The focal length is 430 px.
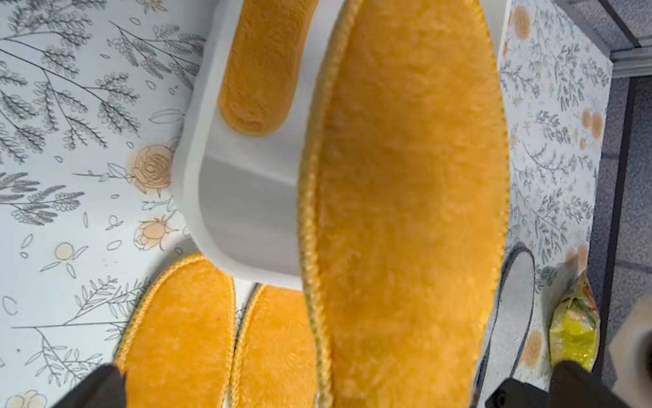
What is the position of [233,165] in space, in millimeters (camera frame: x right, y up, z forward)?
(-65, 27, 307)

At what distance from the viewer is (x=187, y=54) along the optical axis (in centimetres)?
27.8

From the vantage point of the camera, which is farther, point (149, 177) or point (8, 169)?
point (149, 177)

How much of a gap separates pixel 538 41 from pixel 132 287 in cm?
53.8

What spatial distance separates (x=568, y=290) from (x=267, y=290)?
516mm

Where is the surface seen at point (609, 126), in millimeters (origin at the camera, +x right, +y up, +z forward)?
(497, 129, 747)

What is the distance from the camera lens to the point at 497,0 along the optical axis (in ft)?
1.22

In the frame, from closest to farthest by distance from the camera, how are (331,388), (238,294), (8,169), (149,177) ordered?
(331,388), (8,169), (149,177), (238,294)

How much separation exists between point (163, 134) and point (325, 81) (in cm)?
19.0

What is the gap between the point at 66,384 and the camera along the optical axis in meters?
0.27

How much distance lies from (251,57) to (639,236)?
27.97 inches

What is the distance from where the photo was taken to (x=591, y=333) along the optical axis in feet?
1.92

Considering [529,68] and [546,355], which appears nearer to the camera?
[529,68]

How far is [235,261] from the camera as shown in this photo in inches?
9.46

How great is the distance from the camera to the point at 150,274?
0.29 m

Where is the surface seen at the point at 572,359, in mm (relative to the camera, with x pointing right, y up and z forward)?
(321, -183, 596)

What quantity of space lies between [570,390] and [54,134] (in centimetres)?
25.8

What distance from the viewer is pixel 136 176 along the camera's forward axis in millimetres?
271

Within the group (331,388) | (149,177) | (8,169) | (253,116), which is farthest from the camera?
(253,116)

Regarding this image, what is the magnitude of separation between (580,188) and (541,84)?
0.19 meters

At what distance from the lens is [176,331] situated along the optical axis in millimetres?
294

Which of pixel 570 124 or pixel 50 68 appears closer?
pixel 50 68

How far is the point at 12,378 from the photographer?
24.8 centimetres
